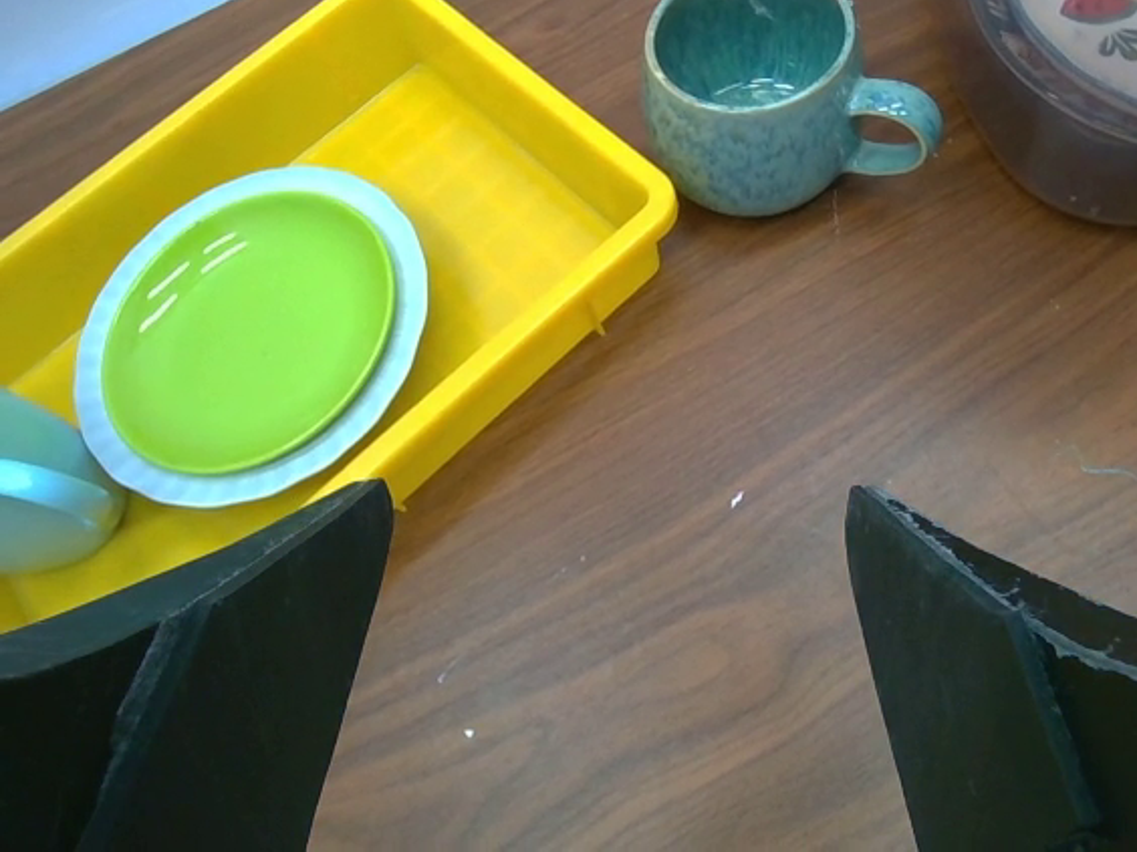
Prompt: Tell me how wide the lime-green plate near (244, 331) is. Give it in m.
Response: Approximately 0.148 m.

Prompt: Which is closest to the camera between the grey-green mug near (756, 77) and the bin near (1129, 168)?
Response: The bin is the nearer one.

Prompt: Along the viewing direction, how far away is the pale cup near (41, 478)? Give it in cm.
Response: Around 30.2 cm.

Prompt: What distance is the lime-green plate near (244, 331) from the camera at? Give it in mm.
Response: Looks like 380 mm.

